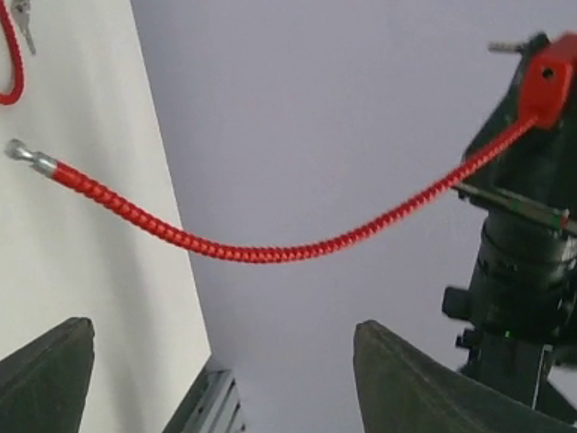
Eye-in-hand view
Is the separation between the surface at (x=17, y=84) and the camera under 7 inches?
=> no
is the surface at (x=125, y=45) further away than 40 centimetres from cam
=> yes
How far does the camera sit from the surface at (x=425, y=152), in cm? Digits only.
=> 64.2
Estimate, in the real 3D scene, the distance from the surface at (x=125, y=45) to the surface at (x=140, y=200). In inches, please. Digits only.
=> 6.0
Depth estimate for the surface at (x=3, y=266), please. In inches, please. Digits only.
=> 11.9
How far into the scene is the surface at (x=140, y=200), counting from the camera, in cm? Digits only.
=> 51.3
